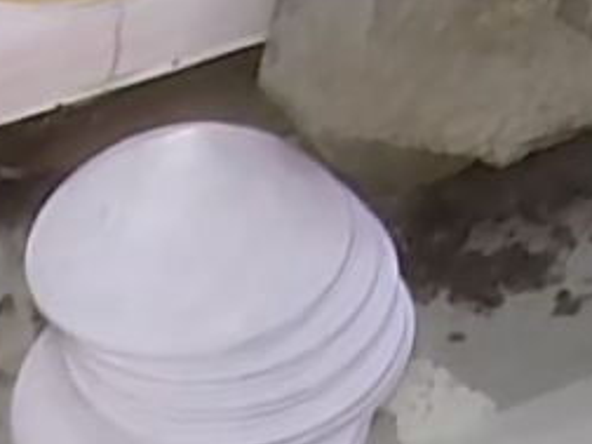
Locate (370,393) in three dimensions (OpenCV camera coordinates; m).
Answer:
(0.025, 0.058, 0.472)

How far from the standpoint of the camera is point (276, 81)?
0.528m

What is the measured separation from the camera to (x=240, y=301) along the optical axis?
1.602 ft

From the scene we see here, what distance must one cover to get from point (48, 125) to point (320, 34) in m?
0.120

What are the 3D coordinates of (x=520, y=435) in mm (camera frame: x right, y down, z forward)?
(71, 68, 446)

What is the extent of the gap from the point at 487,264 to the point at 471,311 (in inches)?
0.86

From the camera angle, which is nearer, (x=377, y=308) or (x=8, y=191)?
(x=377, y=308)

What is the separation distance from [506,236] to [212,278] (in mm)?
113

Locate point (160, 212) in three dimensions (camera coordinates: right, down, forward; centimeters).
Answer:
(-5.1, -0.4, 52.5)

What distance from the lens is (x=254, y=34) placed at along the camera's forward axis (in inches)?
22.69

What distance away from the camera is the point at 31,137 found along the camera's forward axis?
1.874ft

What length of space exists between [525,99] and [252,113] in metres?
0.116

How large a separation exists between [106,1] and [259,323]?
0.578 ft

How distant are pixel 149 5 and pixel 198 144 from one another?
0.216ft

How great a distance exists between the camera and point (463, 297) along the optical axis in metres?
0.502

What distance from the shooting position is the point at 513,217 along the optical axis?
1.738 feet

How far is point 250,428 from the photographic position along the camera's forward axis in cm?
46.2

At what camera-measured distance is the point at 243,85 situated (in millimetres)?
582

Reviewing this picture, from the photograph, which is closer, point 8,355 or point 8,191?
point 8,355

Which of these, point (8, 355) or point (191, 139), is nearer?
point (8, 355)

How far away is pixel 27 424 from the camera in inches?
18.79
